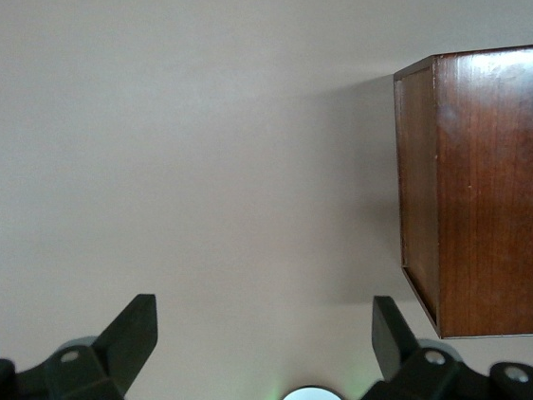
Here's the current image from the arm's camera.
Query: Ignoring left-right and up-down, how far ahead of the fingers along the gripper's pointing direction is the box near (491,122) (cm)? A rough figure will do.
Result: about 25 cm
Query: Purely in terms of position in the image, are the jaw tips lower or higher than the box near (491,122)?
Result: lower
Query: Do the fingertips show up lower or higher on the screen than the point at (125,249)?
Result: lower
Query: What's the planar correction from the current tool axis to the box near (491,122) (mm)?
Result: 237 mm right, then 101 mm up
